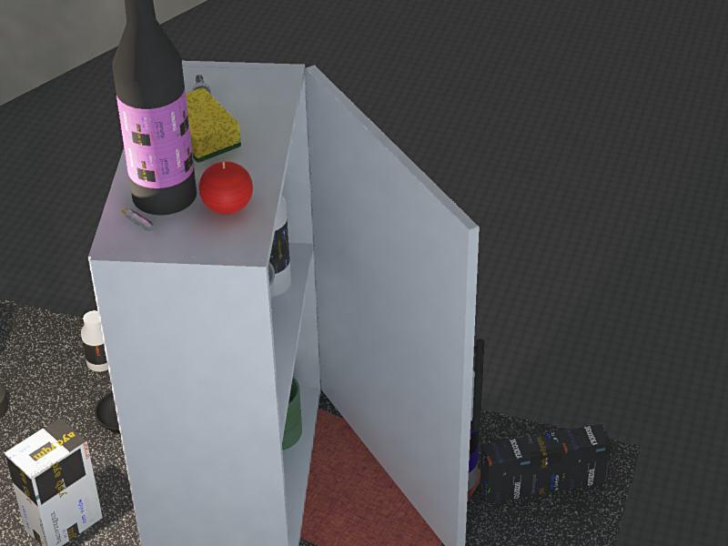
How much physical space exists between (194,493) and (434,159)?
243.9 centimetres

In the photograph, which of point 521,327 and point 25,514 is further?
point 521,327

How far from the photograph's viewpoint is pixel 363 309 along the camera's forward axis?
6.902 ft

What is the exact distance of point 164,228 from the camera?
1741mm

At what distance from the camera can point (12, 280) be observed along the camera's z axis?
3930mm

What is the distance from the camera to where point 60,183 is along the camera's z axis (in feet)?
13.884

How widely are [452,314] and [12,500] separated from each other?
78.3 centimetres

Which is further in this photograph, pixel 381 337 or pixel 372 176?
pixel 381 337

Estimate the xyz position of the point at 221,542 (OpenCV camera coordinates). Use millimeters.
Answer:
(-190, 359, 2022)

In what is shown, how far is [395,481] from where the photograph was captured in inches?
88.01

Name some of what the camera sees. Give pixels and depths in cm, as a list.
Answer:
- plug [138,219]: 173.7 cm
- bottle [94,342]: 238.2 cm

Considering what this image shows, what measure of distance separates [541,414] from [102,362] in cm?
141.9

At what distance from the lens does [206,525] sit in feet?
6.561

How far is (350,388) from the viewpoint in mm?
2261

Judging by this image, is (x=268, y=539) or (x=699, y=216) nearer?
(x=268, y=539)

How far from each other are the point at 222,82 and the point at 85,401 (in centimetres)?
66.2

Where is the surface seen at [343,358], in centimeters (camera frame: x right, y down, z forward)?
(-3.0, 12.7, 224.4)

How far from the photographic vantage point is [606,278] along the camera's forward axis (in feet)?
12.784
